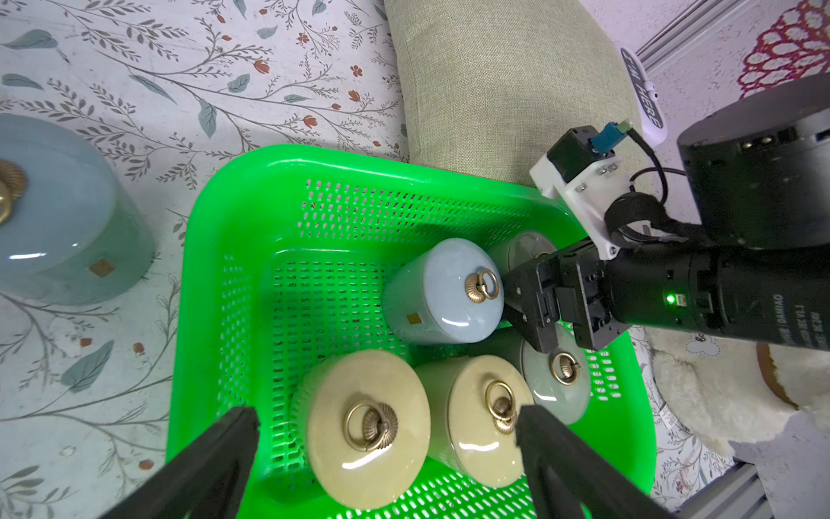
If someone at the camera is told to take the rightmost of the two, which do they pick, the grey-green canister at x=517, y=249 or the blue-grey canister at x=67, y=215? The grey-green canister
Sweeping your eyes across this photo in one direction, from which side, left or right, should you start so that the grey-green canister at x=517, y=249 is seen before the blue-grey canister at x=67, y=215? Right
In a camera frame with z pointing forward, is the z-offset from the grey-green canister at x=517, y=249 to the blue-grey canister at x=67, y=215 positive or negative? Negative
